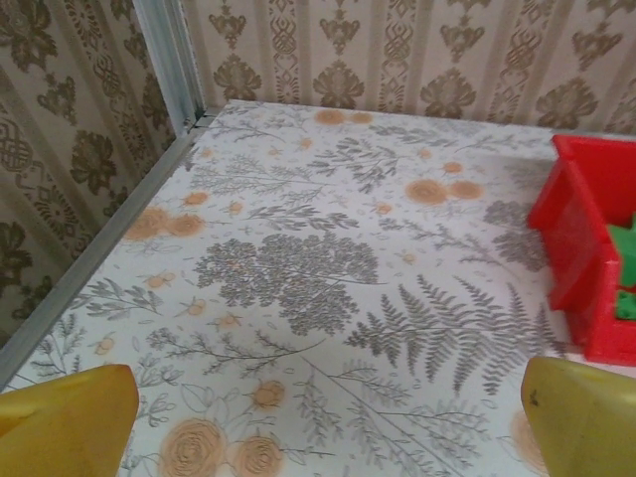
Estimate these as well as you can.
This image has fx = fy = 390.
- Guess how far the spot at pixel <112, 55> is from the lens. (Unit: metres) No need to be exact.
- 0.42 metres
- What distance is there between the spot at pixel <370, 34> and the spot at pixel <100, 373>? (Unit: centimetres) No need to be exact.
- 47 centimetres
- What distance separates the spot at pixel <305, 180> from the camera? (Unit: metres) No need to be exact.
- 0.42 metres
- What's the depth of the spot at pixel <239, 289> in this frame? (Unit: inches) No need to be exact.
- 13 inches
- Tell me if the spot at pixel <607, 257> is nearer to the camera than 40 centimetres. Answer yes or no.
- yes
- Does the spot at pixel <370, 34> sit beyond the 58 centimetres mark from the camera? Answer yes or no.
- no
